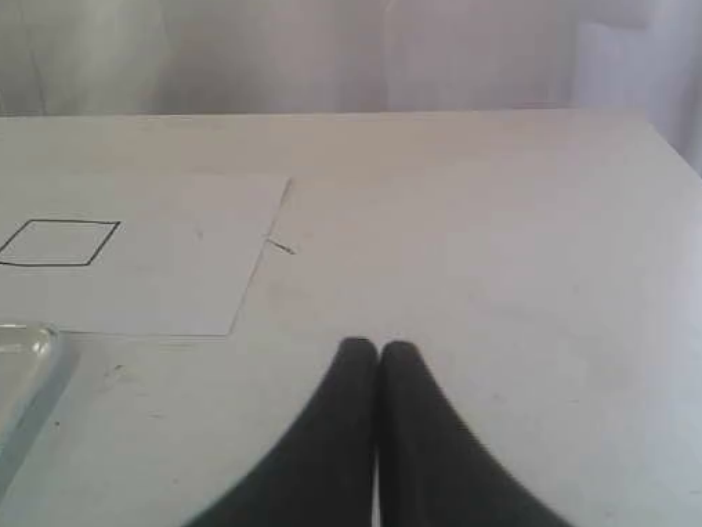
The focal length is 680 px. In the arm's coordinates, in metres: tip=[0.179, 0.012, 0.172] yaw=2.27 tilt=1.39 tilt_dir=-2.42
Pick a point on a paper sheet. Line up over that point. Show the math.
Paper sheet: pixel (108, 253)
Going straight down, the gripper lands: below the picture
Offset right in the picture ≈ -0.213 m
Offset up in the picture ≈ 0.335 m
Picture right, in the arm's axes = (cos(yaw), sin(yaw)) = (cos(2.27), sin(2.27)) = (-0.644, 0.765)
Picture up, in the arm's axes = (-sin(yaw), cos(yaw)) = (-0.765, -0.644)
Move = offset right × picture right + offset up × picture up = -0.213 × (-0.644, 0.765) + 0.335 × (-0.765, -0.644) = (-0.119, -0.379) m
Target = tip + move = (0.179, 0.012) + (-0.119, -0.379) = (0.060, -0.367) m
Length of the move = √((-0.119)² + (-0.379)²) = 0.397 m
Lined up before the move (within 0.02 m)? 0.397 ≥ 0.02, so no
